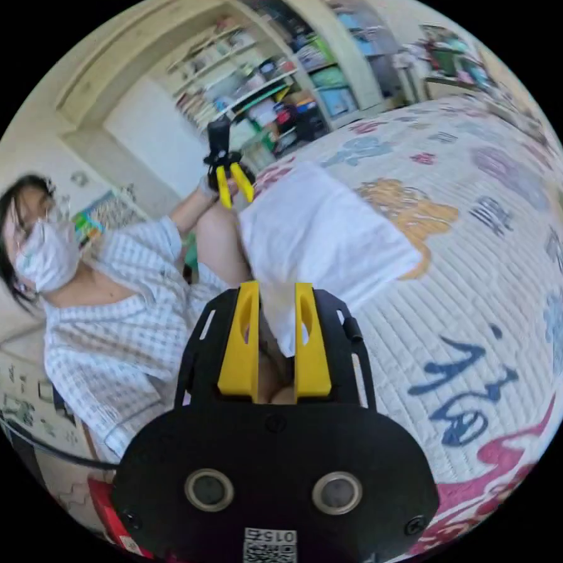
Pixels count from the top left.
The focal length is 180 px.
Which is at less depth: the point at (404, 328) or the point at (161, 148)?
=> Between the point at (404, 328) and the point at (161, 148), the one closer to the camera is the point at (404, 328).
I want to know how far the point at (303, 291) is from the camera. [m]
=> The range from the camera to the point at (303, 291) is 0.108 metres.
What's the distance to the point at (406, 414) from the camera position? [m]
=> The point at (406, 414) has a depth from the camera of 0.095 metres.
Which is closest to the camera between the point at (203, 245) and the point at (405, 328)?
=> Of the point at (203, 245) and the point at (405, 328), the one in front from the camera's view is the point at (405, 328).
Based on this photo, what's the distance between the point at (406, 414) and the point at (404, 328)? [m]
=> In the real scene, the point at (406, 414) and the point at (404, 328) are separated by 0.074 metres, point to point.
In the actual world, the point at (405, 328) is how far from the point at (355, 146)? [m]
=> A string stretched from the point at (405, 328) to the point at (355, 146) would measure 0.416 metres.
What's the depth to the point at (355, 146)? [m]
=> From where the picture was taken, the point at (355, 146) is about 0.328 metres away.
